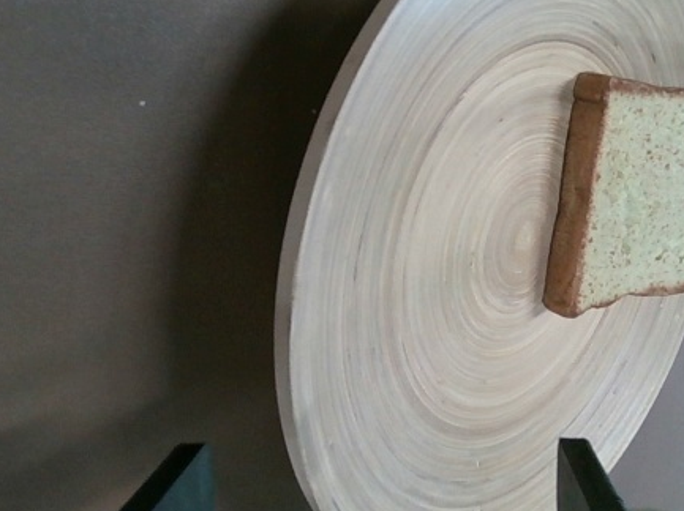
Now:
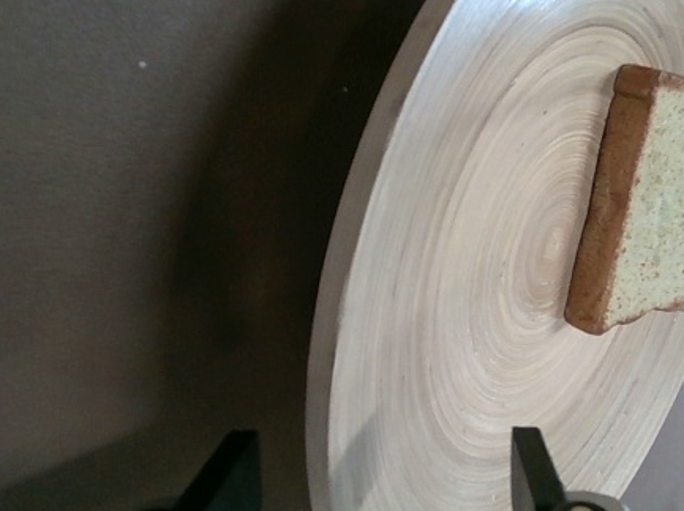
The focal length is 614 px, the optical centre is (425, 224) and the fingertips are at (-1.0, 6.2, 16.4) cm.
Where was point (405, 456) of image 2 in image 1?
[379, 417]
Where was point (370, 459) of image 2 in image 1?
[341, 414]
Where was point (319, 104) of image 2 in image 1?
[292, 125]
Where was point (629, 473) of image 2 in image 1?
[618, 450]
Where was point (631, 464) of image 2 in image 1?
[620, 441]
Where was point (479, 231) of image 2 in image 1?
[443, 225]
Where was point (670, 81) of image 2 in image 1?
[621, 85]
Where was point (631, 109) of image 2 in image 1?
[588, 112]
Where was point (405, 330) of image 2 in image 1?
[371, 310]
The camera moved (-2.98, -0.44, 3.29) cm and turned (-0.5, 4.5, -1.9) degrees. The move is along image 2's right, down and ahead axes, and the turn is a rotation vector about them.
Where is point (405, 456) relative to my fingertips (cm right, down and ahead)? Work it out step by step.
Same point in image 1: (379, 417)
Lens distortion: small
Without the rotation = (379, 417) rotated by (0.5, -4.5, 1.9) degrees = (324, 410)
Disparity in x = 324 - 405 = -81 px
Pixels from centre = 324 - 425 = -101 px
Depth = (focal length × move right - pixels from centre × move ahead) / disparity = (614 × (-2.98) - (-101) × 3.29) / (-81) = (-1829.72 - (-332.29)) / (-81) = -1497.43 / (-81) = 18.5 cm
Right of the camera = (x - centre x) × depth / focal length = (405 - 425) × 18.5 / 614 = -0.6 cm
Down from the camera = (y - centre y) × depth / focal length = (456 - 224) × 18.5 / 614 = 7.0 cm
Offset = (right, down, depth) - fingertips = (-0.6, 7.0, 18.5) - (-1.0, 6.2, 16.4) = (0.4, 0.8, 2.1) cm
Between the fingers? no
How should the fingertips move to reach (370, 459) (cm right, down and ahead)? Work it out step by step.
Same point in image 1: (341, 414)
Lens distortion: small
Without the rotation = (341, 414) rotated by (0.5, -4.5, 1.9) degrees = (285, 407)
Disparity in x = 285 - 370 = -85 px
Pixels from centre = 285 - 425 = -140 px
Depth = (focal length × move right - pixels from centre × move ahead) / disparity = (614 × (-2.98) - (-140) × 3.29) / (-85) = (-1829.72 - (-460.6)) / (-85) = -1369.12 / (-85) = 16.1 cm
Right of the camera = (x - centre x) × depth / focal length = (370 - 425) × 16.1 / 614 = -1.4 cm
Down from the camera = (y - centre y) × depth / focal length = (459 - 224) × 16.1 / 614 = 6.2 cm
Offset = (right, down, depth) - fingertips = (-1.4, 6.2, 16.1) - (-1.0, 6.2, 16.4) = (-0.4, 0.0, -0.3) cm
Between the fingers? yes
